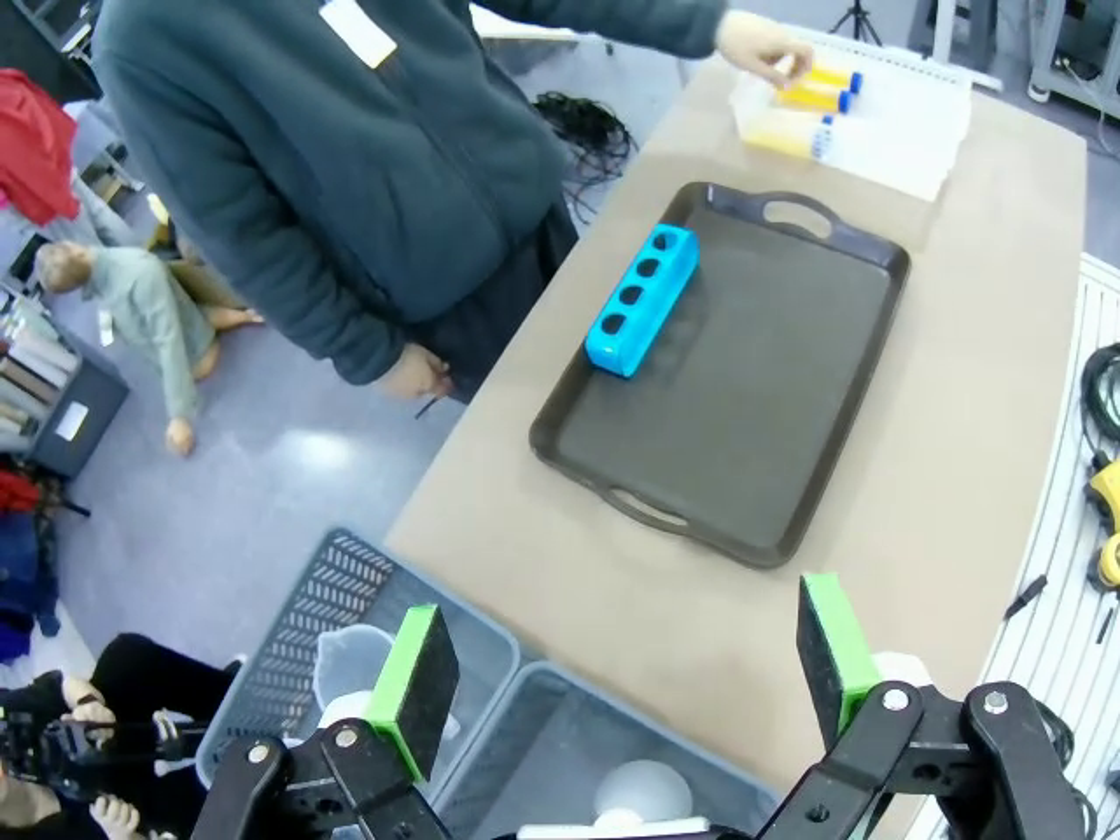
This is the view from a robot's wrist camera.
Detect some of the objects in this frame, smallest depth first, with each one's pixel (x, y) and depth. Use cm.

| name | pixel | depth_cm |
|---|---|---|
| white plastic container | [637, 791] | 44.9 |
| gray plastic basket | [543, 756] | 53.3 |
| gray plastic basket | [347, 581] | 59.1 |
| dark brown tray | [728, 436] | 61.2 |
| black cable bundle | [1098, 380] | 61.9 |
| blue tube rack | [641, 303] | 62.9 |
| yellow tube with blue cap | [851, 81] | 72.5 |
| yellow tube with blue cap | [804, 97] | 75.1 |
| black cable bundle | [601, 144] | 202.9 |

